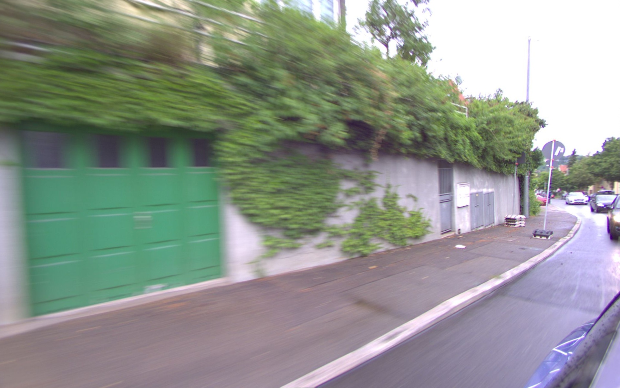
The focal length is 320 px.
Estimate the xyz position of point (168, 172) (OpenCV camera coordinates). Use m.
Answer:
(-1.90, -0.23, 4.44)

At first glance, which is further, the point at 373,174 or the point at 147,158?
the point at 373,174

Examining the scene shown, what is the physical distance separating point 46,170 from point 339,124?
394cm

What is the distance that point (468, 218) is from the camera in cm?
1064

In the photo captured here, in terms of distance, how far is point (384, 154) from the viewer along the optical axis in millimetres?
7260

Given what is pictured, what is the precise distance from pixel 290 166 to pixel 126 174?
8.02ft

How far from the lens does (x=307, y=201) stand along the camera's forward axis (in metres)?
5.53

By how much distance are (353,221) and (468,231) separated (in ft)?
19.6

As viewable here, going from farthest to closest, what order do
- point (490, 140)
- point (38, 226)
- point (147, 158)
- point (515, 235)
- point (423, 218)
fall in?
point (490, 140), point (515, 235), point (423, 218), point (147, 158), point (38, 226)

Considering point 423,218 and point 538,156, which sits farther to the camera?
point 538,156

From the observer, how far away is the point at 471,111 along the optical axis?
35.0 feet

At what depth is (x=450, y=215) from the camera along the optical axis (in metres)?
9.94

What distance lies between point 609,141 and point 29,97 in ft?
248

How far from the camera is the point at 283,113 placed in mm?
4969

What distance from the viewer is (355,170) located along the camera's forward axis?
21.5 ft

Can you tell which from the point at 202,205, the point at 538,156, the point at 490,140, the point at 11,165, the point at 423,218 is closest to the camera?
the point at 11,165

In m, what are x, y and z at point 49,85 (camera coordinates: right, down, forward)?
(-2.79, -1.09, 3.49)

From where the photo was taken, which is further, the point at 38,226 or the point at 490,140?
the point at 490,140

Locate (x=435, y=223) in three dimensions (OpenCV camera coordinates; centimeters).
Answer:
(362, 89, 895)

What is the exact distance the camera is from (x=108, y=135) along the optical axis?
157 inches

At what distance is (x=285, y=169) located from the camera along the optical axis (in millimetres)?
5355

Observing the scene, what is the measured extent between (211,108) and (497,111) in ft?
32.1

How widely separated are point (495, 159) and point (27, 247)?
43.3ft
